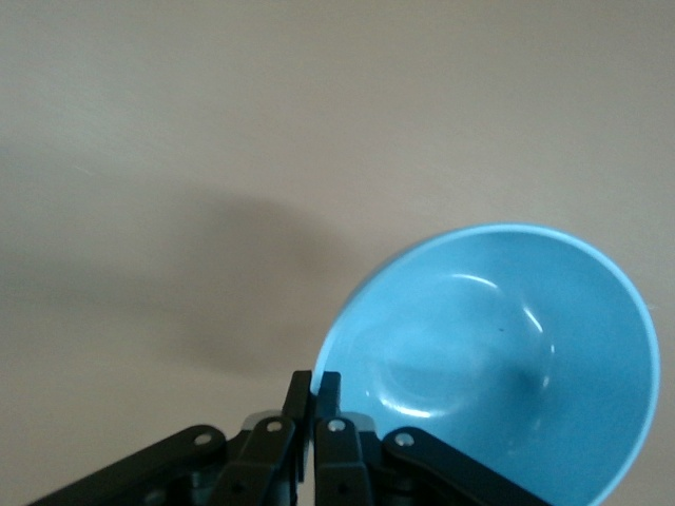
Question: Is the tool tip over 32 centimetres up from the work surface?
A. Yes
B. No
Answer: B

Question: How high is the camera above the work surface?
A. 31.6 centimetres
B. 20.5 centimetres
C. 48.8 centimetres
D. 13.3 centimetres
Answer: A

